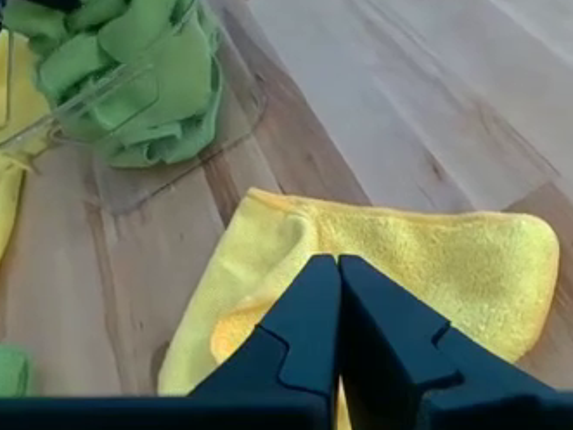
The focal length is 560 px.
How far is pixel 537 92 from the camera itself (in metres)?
0.310

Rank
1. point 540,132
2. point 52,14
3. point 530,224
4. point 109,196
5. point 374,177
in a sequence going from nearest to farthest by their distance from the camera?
point 530,224
point 540,132
point 374,177
point 52,14
point 109,196

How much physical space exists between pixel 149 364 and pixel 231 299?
6.7cm

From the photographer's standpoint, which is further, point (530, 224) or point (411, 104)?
point (411, 104)

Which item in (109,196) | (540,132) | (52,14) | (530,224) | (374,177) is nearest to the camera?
(530,224)

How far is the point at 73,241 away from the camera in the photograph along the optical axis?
1.405 feet

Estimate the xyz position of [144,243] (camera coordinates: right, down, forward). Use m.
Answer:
(-0.098, 0.019, 0.393)

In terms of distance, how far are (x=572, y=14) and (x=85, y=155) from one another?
0.377 m

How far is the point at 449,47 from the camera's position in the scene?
0.355 metres

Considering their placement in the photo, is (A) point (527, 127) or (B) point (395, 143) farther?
(B) point (395, 143)

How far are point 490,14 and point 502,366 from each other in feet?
1.110

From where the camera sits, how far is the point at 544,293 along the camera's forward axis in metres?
0.242

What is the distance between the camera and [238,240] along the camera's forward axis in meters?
0.346

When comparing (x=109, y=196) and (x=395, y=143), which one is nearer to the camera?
(x=395, y=143)

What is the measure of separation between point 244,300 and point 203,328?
0.113 ft

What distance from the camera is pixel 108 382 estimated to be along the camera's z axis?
34.8 centimetres

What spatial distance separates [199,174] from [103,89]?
0.088 metres

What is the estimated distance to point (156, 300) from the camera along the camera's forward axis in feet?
1.190

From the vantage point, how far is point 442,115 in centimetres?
33.2

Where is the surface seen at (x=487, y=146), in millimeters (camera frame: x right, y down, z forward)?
(111, -38, 308)

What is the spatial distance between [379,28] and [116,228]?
23.8 cm

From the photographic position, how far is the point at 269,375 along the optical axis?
6.3cm

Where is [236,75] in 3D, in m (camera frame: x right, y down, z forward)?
(-0.039, -0.110, 0.438)
